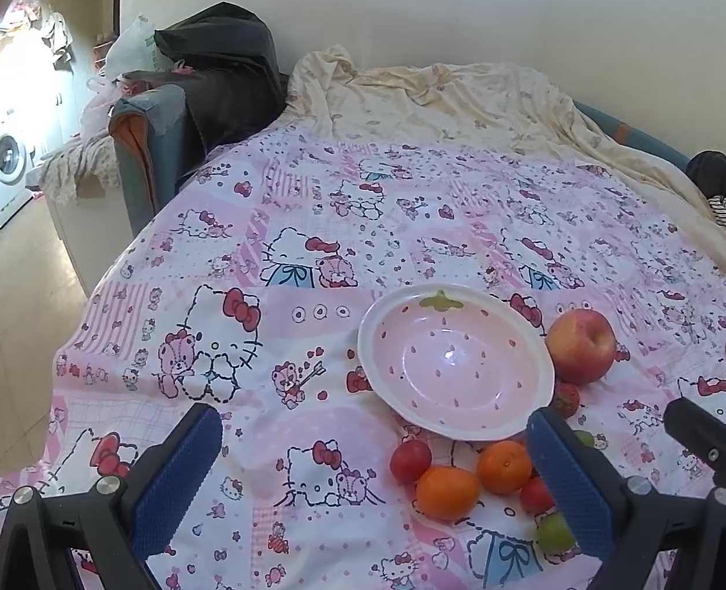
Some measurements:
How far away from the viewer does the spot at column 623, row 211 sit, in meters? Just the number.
0.686
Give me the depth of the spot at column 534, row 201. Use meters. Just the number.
0.635
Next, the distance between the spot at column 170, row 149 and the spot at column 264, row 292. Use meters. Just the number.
0.327
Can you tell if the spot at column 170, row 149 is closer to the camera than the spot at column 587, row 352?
No.
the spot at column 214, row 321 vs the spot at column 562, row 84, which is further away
spot at column 562, row 84
